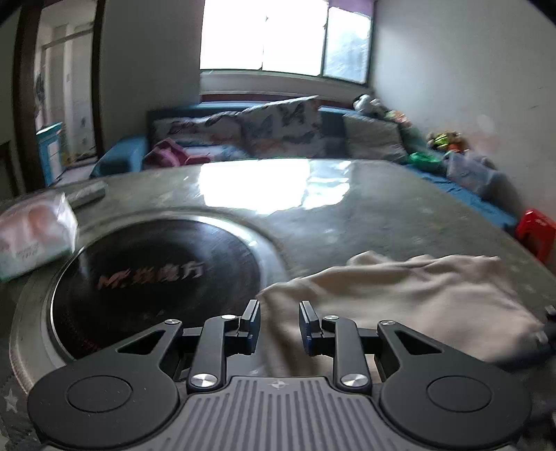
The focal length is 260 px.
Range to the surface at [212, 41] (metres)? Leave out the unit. 1.91
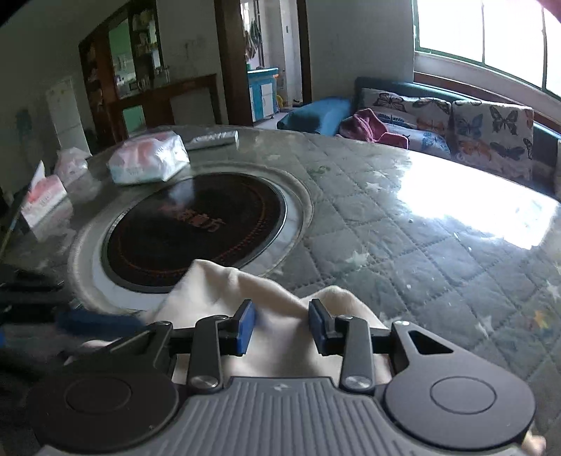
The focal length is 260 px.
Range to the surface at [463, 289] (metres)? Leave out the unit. 0.19
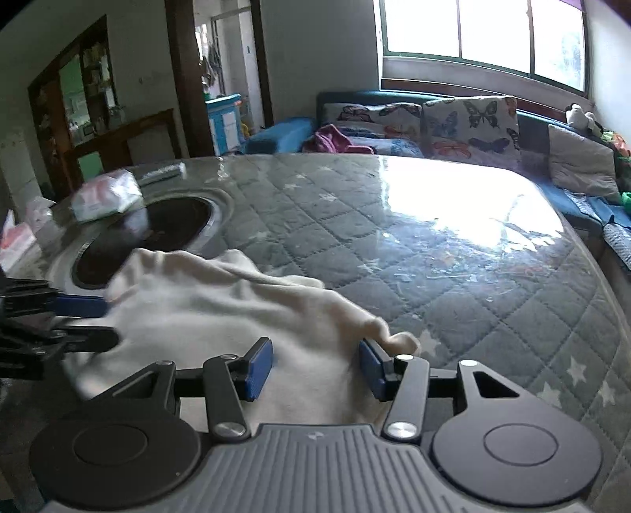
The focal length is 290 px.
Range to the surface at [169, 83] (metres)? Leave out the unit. 1.86
